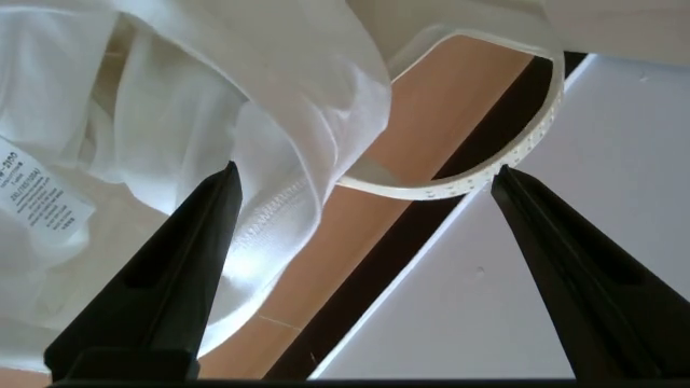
- Can you measure the point at (x=509, y=338) to the point at (x=322, y=369)? Report lengths in m.
- Estimated: 0.377 m.
- Tell me how far it is between the point at (x=636, y=107) and the point at (x=523, y=335). Report lengths in m.
- I'd say 0.402 m.
- The point at (x=453, y=349) vs the point at (x=417, y=248): is the first one farther from the camera? (Y/N)
- N
- If I drew a straight line from the point at (x=417, y=248) to the point at (x=453, y=349), how long would it be? Report lengths in m.
- I'd say 0.202 m.
